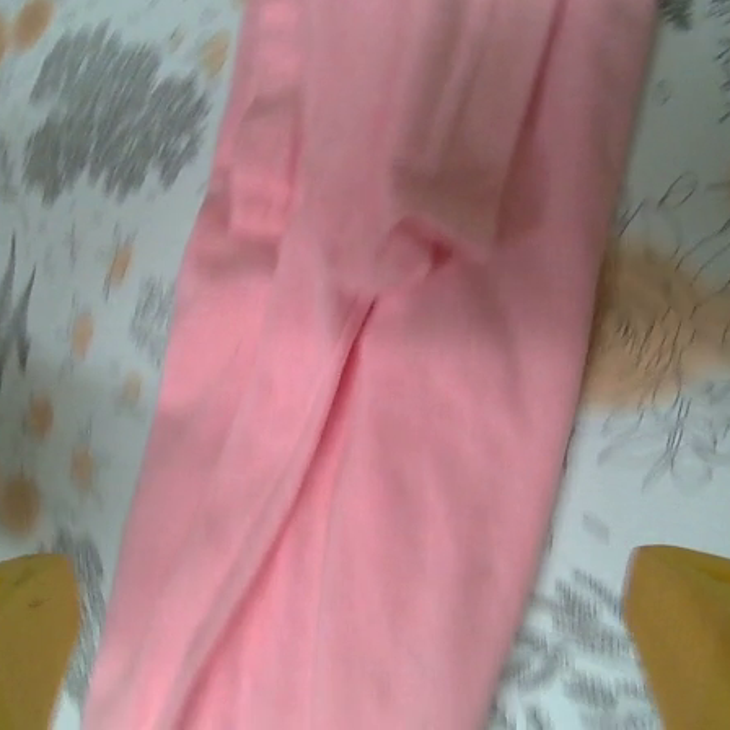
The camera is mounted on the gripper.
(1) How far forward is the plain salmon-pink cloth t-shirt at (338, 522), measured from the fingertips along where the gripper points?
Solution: Approx. 77 millimeters
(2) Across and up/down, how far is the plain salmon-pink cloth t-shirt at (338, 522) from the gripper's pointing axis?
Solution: Left: 3 millimeters / down: 56 millimeters
